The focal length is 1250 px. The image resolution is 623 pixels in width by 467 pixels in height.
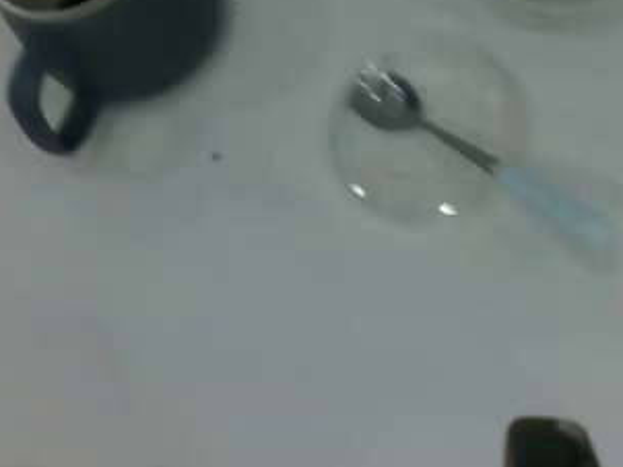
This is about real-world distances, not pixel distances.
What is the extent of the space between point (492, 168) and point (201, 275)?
0.444ft

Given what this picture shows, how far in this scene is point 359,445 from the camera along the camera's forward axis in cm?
51.5

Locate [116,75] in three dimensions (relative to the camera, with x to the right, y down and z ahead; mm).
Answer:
(-86, -70, 552)

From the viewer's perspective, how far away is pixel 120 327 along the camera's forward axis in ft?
1.822

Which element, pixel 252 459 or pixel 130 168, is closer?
pixel 252 459

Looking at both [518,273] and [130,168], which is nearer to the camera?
[518,273]

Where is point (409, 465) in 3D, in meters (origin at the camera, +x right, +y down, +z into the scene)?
(0.039, 0.093, 0.507)

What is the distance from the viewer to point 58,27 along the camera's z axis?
514 millimetres

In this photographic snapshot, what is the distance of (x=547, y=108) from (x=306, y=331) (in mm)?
142

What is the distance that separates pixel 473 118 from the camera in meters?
0.546

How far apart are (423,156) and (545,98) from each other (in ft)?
0.192

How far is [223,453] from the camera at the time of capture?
20.75 inches

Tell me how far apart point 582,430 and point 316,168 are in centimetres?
16.1

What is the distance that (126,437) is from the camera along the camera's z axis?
53.9 cm

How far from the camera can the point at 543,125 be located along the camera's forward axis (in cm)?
53.8

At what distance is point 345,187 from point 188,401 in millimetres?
114

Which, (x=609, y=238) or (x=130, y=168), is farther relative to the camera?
(x=130, y=168)

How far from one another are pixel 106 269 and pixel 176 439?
8.4 cm

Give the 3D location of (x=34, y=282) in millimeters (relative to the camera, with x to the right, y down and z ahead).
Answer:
(-125, 22, 572)

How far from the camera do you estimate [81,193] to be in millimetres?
580

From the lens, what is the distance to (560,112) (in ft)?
1.764
